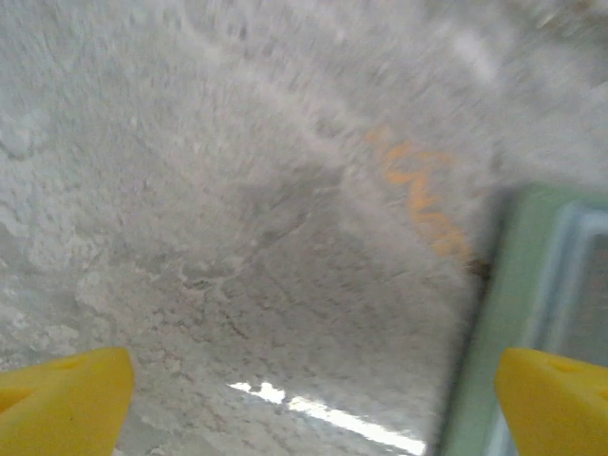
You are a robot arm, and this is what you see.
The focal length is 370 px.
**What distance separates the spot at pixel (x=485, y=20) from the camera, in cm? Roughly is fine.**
11 cm

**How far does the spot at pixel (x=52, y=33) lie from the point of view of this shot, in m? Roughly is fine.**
0.10 m

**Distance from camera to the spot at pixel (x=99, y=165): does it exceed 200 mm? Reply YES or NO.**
NO

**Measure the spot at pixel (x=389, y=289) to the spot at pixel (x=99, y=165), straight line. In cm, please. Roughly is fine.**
9 cm

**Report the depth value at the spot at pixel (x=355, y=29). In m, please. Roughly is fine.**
0.11 m

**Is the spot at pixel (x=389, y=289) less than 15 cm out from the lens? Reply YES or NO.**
YES

